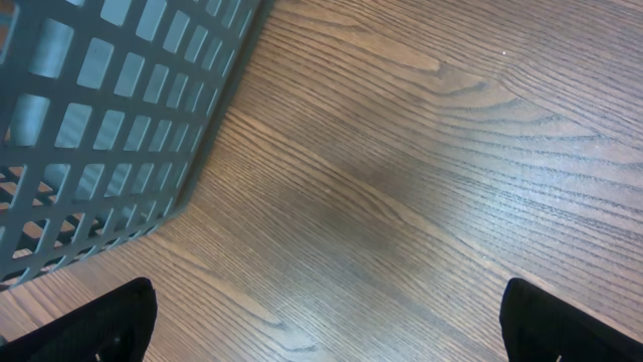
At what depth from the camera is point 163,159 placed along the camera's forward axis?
26.3 centimetres

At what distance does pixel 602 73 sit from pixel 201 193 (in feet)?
1.220

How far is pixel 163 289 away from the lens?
36.4 centimetres

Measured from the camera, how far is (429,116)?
0.284 m

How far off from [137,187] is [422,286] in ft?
0.823

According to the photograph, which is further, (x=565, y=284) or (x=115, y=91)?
(x=565, y=284)

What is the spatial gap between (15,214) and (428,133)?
0.927 feet

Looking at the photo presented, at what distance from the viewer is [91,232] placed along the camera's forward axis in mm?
227

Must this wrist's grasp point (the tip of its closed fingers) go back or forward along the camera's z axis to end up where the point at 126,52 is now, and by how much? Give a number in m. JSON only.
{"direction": "forward", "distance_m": 0.084}

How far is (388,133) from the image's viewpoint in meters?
0.294

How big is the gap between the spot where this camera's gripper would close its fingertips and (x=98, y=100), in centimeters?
16.8

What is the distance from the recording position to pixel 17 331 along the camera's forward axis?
0.429 meters

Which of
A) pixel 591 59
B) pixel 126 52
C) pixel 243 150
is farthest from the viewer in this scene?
pixel 243 150

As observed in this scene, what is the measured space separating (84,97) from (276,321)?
25.5 cm

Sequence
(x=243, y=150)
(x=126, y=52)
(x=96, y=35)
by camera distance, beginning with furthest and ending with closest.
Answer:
(x=243, y=150), (x=126, y=52), (x=96, y=35)

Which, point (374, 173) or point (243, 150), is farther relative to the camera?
point (243, 150)

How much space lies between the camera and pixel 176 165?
28.5 cm

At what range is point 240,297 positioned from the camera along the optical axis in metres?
0.337

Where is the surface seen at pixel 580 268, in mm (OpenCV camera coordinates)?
(205, 69, 256)

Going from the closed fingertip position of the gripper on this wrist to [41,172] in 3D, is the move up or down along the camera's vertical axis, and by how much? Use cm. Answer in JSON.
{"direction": "up", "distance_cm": 3.9}

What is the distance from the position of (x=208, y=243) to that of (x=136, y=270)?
10.4 centimetres

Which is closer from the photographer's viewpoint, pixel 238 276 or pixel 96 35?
pixel 96 35

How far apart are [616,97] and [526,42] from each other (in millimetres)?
78

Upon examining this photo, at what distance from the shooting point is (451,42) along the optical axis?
0.278 m

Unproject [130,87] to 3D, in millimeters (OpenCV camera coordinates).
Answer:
(-118, -57, 197)

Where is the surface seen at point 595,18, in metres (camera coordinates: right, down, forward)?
(0.211, -0.127, 0.251)

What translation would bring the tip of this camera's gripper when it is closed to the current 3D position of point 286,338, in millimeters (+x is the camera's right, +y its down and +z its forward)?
(-35, 122, 230)
